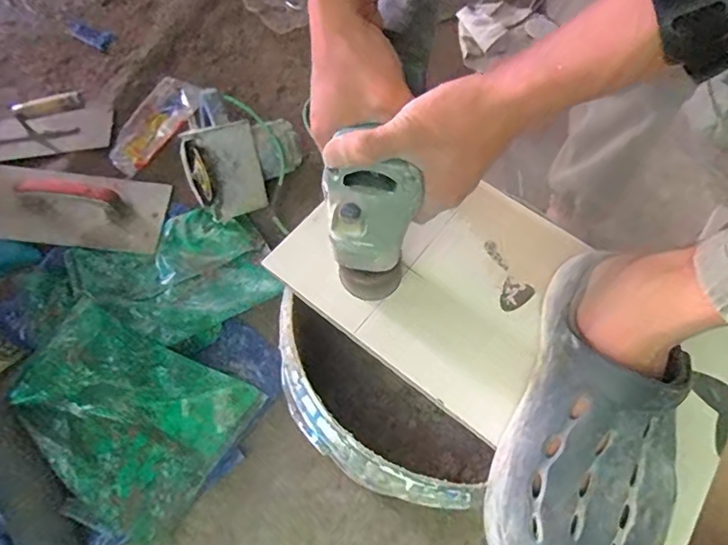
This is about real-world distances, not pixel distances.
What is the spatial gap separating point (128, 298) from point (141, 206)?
0.639 ft

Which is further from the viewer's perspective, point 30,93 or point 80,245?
point 30,93

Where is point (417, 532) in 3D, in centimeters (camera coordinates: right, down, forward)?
(7.1, 34.9, 71.4)

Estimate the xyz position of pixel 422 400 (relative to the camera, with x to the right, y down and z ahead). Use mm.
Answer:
(56, 122, 502)

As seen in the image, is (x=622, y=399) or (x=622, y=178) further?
(x=622, y=178)

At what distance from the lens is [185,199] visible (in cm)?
93.3

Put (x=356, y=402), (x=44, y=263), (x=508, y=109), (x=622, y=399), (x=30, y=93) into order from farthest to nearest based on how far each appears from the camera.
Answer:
1. (x=30, y=93)
2. (x=44, y=263)
3. (x=356, y=402)
4. (x=622, y=399)
5. (x=508, y=109)

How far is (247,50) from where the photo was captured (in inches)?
42.88

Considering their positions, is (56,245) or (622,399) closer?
(622,399)

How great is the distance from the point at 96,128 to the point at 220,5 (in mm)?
420

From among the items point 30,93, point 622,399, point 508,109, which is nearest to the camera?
point 508,109

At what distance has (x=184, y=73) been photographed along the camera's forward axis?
105.0cm

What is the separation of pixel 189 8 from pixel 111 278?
26.90 inches

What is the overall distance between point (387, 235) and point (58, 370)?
557 millimetres

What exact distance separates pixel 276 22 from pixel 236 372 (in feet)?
2.619

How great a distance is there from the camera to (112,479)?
69.5 centimetres

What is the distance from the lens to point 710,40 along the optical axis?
264 millimetres

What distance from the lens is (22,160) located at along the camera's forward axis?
931 millimetres

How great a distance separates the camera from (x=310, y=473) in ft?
2.436

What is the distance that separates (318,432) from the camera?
45.1 cm

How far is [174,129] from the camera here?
99.3 centimetres

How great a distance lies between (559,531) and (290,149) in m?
0.732

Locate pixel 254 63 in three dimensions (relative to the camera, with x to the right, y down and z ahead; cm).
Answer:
(-23.7, -45.2, 107.6)
